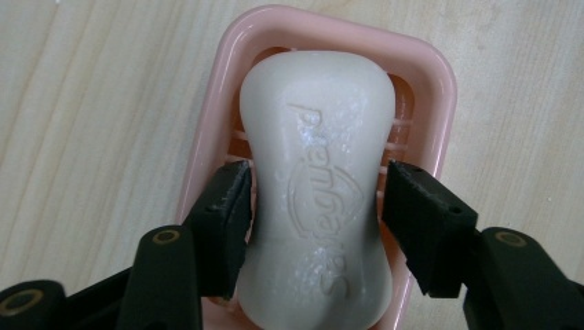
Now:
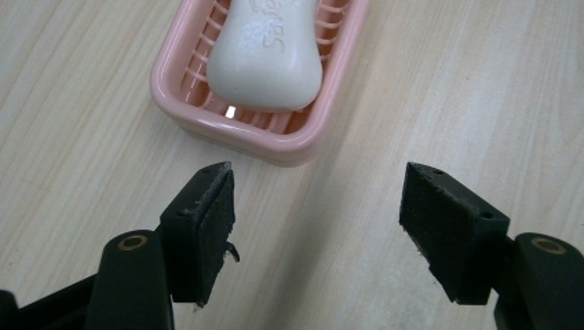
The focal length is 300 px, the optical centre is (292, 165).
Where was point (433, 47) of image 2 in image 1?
[502, 163]
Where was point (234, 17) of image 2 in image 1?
[275, 244]
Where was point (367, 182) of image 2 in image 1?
out of view
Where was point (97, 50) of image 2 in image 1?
[76, 211]
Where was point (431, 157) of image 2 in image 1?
hidden
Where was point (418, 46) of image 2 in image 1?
[483, 163]
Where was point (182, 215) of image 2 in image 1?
on the gripper
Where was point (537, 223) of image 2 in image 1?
out of view
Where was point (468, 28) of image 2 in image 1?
[545, 132]
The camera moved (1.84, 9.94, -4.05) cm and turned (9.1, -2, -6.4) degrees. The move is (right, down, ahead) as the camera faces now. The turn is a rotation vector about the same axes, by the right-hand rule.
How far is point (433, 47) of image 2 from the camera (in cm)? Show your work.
Same point in image 1: (502, 163)
Lens distortion: small
Corrected for the turn = (502, 163) rotated by (-9.1, 2, 6.4) degrees = (518, 237)
Shift in y = 237 - 47 = 190 px
Pixels from centre = 237 - 165 = 72 px
Depth = (focal length × move down - pixels from centre × move ahead) / shift = (300 × 9.94 - 72 × (-4.05)) / 190 = (2982 - (-291.6)) / 190 = 3273.6 / 190 = 17.2 cm
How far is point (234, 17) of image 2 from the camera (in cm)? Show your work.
Same point in image 1: (275, 244)
Lens distortion: small
Corrected for the turn = (275, 244) rotated by (-9.1, 2, 6.4) degrees = (273, 295)
Shift in y = 295 - 17 = 278 px
Pixels from centre = 295 - 165 = 130 px
Depth = (focal length × move down - pixels from centre × move ahead) / shift = (300 × 9.94 - 130 × (-4.05)) / 278 = (2982 - (-526.5)) / 278 = 3508.5 / 278 = 12.6 cm
